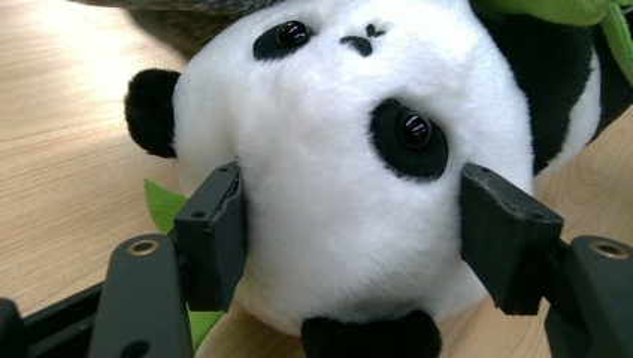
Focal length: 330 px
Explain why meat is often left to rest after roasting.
Resting lets the juices settle in the meat so that fewer run out when it is cut.
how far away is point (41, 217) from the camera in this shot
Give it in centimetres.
14.0 cm
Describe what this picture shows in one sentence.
A black and white plush panda lies on a light wood-grain surface between the two black jaws of a gripper.
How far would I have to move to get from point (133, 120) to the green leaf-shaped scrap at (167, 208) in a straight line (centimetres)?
5.7 cm
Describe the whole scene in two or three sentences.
A plush panda with shiny dark eyes lies on a pale wood-grain surface, its head between two black gripper jaws. Green leaf-like pieces show around it, and part of something fuzzy and grey-brown is visible at the top edge.
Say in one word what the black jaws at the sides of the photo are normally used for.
Gripping
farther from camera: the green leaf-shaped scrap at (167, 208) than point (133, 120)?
Yep
